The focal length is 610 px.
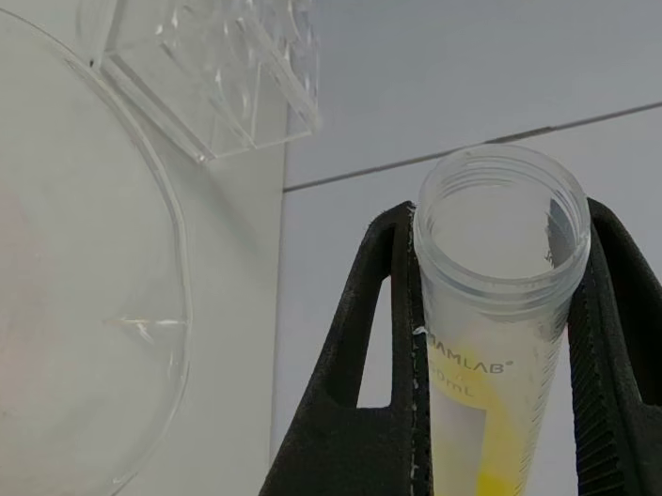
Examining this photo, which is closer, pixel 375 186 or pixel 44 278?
pixel 44 278

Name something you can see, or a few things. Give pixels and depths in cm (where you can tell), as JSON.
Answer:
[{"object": "tube", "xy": [493, 322], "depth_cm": 10.4}, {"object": "beaker", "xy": [3, 275]}]

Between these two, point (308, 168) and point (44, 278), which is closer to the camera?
point (44, 278)

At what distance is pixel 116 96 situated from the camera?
0.308 metres

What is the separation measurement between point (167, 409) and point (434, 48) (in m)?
0.331

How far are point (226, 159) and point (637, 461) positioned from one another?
0.357m

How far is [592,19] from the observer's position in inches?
16.72

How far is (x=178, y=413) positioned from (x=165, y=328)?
0.132 ft

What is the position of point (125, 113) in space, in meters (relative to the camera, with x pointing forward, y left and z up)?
(0.310, 0.095, 0.064)

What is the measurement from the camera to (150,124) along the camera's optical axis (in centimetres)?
33.2

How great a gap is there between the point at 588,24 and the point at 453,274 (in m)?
0.402

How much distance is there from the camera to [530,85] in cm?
42.1

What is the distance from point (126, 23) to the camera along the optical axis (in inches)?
12.70

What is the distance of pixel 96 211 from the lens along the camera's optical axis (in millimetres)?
283

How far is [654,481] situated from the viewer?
2.60 inches

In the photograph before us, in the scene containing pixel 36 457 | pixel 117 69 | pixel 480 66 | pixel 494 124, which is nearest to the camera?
pixel 36 457

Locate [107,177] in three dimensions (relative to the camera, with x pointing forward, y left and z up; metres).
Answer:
(0.294, 0.097, 0.032)

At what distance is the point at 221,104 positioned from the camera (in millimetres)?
345
